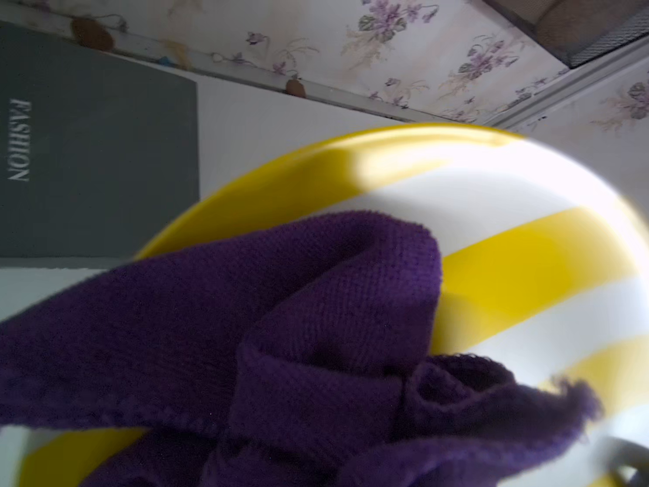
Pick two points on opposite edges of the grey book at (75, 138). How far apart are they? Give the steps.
Actual size: about 17.7 cm
Edges: (75, 44), (75, 265)
Size in the image = 265 - 44 = 221 px
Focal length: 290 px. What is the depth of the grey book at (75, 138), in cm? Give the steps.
Depth = focal length * actual size / size in the image = 290 * 17.7 / 221 = 23.2 cm
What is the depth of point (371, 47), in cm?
41.8
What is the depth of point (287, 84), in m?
0.43
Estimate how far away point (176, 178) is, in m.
0.28
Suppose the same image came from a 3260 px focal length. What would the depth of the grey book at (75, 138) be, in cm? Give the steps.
Depth = focal length * actual size / size in the image = 3260 * 17.7 / 221 = 261.1 cm
